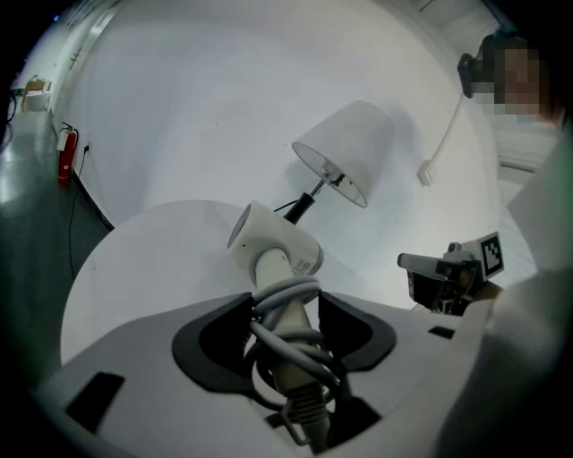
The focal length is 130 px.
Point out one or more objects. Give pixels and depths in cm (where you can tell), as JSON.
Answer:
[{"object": "table", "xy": [134, 260]}, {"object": "hair dryer", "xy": [274, 239], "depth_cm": 13.4}]

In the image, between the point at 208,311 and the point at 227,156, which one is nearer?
the point at 208,311

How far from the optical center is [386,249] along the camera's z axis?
0.541m

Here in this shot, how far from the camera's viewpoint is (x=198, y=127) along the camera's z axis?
360 millimetres

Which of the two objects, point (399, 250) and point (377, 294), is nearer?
point (399, 250)

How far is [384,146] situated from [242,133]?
1.359 feet

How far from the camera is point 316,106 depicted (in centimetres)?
35.6

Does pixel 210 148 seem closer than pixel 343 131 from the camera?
No

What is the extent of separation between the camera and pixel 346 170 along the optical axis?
7.51 inches

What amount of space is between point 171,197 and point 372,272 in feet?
3.123

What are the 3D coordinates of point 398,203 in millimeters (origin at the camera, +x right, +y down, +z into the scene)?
(475, -111, 480)

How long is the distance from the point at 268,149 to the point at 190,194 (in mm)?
334

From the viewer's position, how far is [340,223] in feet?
1.632

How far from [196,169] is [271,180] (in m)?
0.282

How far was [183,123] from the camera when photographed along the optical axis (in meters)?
0.348

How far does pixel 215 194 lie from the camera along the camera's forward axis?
0.445 metres

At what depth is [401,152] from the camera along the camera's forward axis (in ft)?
1.338

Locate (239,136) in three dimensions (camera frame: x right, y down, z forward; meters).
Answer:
(-0.162, -0.311, 0.385)
